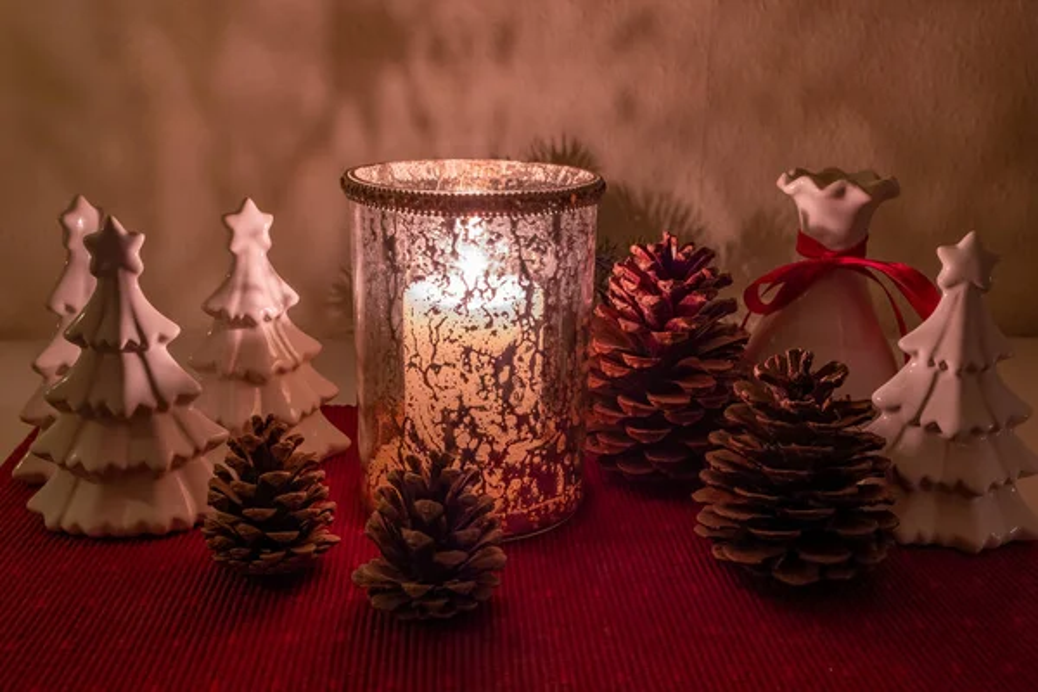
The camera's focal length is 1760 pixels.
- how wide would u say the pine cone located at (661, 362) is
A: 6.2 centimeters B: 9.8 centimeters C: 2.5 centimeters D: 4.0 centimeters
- A
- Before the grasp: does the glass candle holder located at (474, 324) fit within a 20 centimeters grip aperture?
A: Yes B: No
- A
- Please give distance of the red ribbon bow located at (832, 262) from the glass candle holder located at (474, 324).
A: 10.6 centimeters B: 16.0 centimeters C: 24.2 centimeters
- B
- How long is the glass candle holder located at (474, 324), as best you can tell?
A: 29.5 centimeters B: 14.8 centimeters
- B
